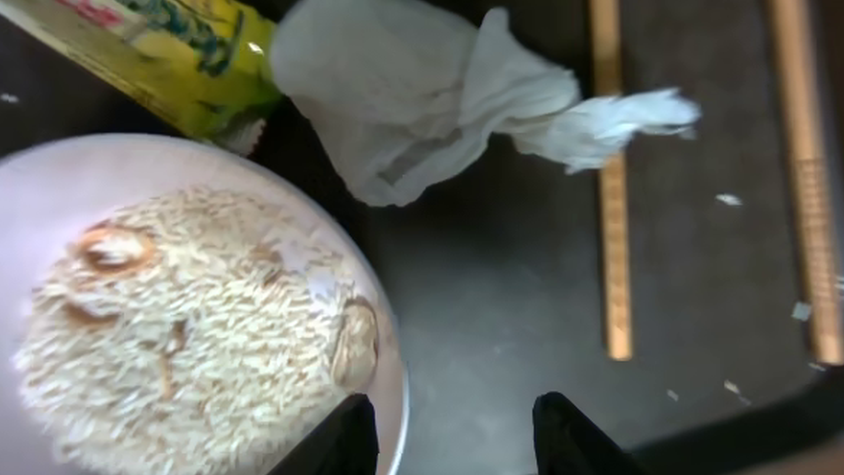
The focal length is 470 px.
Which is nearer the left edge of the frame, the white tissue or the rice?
the rice
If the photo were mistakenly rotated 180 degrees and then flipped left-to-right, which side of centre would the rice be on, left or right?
left
